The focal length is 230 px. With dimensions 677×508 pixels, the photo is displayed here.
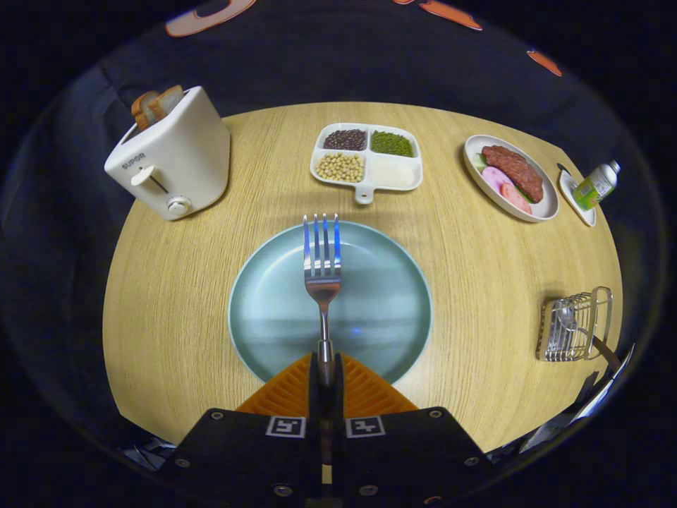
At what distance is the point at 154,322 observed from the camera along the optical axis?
24.2cm

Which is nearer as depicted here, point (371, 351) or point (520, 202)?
point (371, 351)

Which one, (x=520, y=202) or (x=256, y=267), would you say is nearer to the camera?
(x=256, y=267)

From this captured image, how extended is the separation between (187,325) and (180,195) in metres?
0.20

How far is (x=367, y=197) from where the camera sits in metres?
0.28

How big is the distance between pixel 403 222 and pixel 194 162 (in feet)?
0.94

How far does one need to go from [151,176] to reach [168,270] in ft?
0.53

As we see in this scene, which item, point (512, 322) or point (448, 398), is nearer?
point (448, 398)

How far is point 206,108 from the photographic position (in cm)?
24.8

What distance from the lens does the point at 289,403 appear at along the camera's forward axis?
8.0cm

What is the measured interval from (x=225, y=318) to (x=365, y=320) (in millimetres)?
167

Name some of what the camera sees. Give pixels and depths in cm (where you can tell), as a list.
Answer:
- small bottle [596, 185]
- wire cutlery holder [576, 326]
- white toaster [171, 159]: 19.9 cm
- pale blue plate [265, 318]: 23.6 cm
- silver fork [321, 262]: 16.3 cm

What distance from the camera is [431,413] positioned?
6.2cm

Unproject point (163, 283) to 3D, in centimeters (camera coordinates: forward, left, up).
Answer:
(26.6, 25.6, -4.8)

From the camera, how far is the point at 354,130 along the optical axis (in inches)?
14.28

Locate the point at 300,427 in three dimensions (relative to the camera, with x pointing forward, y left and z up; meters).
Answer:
(0.056, 0.012, -0.068)

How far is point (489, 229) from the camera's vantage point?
0.28m

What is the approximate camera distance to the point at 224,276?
26.8 cm
